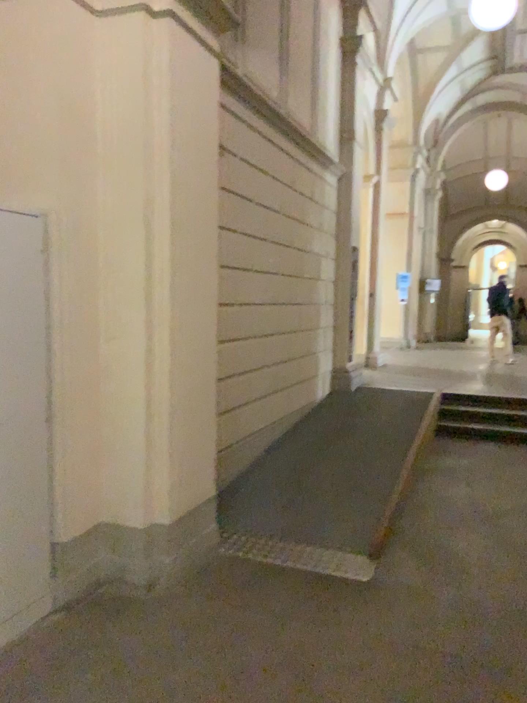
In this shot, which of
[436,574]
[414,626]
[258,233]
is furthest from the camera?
[258,233]

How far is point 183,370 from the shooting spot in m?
3.16

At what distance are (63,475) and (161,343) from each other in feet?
2.61

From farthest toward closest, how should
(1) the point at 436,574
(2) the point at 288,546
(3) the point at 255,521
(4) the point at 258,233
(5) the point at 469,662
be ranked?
(4) the point at 258,233
(3) the point at 255,521
(2) the point at 288,546
(1) the point at 436,574
(5) the point at 469,662

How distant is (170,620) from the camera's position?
273 cm

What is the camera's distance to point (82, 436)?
290cm

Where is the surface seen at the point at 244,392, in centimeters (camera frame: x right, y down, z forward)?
(-16, 35, 472)

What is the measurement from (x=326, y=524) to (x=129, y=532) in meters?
1.38

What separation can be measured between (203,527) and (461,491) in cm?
222

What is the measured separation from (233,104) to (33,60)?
2028 millimetres

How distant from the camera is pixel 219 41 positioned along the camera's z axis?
4.12 metres

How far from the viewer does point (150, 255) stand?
9.56ft

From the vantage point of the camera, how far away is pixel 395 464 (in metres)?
4.97

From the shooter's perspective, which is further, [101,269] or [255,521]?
[255,521]

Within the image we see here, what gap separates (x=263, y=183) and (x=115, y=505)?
9.79 feet

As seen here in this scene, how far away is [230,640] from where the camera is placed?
2.60 meters

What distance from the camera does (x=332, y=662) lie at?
2.46 m

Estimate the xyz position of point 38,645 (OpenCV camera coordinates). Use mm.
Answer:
(-977, 1278, 2516)

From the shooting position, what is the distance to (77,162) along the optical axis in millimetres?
2768

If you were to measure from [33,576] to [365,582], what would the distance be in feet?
5.54

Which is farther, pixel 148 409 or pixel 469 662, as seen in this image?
pixel 148 409

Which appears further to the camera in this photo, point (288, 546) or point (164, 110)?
point (288, 546)

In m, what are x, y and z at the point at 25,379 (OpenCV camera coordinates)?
(-1.06, 0.13, 2.57)
